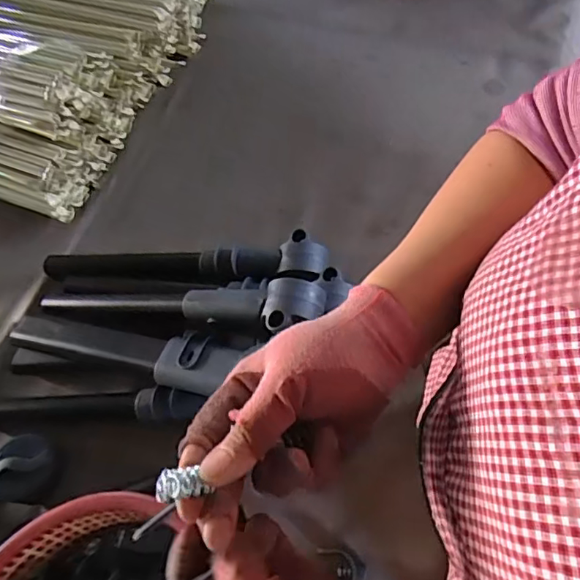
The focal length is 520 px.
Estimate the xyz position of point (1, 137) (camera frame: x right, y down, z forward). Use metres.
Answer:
(-0.427, -0.233, 0.805)

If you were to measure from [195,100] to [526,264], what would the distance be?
2.528 feet

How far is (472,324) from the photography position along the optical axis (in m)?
0.278

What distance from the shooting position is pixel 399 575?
22.63 inches

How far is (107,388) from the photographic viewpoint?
692mm

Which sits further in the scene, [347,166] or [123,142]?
[123,142]

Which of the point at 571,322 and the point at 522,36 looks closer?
the point at 571,322

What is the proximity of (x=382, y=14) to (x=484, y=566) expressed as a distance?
2.740 feet

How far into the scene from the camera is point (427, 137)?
768 millimetres

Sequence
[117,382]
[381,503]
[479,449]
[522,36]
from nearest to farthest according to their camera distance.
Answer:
1. [479,449]
2. [381,503]
3. [117,382]
4. [522,36]

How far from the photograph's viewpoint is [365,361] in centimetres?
30.2

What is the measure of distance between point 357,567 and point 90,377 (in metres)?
0.383

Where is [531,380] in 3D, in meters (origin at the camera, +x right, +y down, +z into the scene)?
(0.102, 0.038, 0.217)

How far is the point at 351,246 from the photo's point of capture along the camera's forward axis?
0.717 meters

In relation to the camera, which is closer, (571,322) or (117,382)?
(571,322)

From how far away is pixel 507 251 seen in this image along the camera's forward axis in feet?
0.865

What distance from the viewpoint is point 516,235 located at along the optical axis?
26.7cm

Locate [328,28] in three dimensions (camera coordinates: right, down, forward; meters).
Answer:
(0.067, -0.458, 0.852)

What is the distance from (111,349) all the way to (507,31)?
29.27 inches

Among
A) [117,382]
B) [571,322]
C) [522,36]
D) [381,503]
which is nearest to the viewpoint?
[571,322]

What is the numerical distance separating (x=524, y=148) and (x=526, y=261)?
0.114 metres

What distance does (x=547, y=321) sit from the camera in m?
0.214

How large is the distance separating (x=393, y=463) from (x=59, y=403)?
1.320ft
